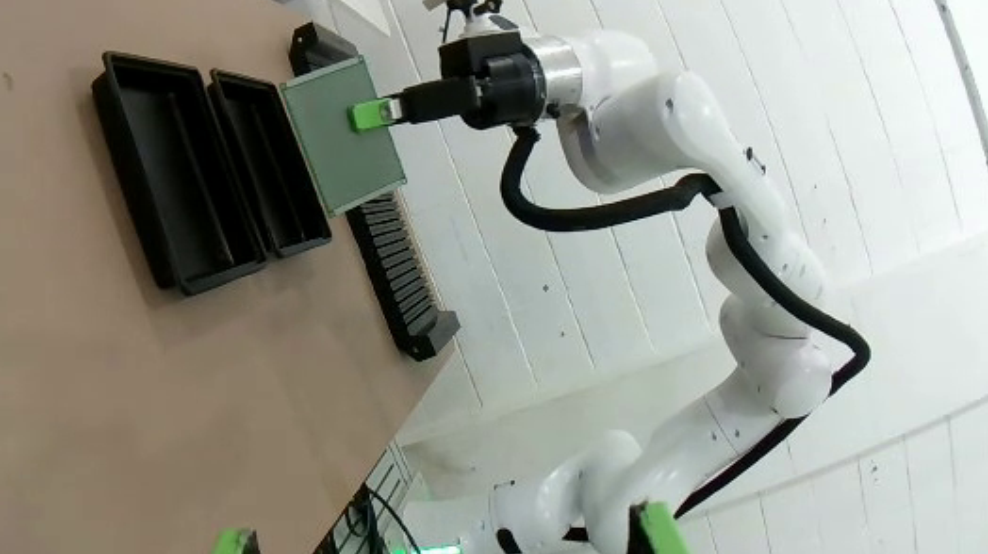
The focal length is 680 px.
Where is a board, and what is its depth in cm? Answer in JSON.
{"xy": [340, 138], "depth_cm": 54.8}
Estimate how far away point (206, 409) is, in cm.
46.3
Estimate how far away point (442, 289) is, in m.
2.134
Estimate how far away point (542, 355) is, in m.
2.110
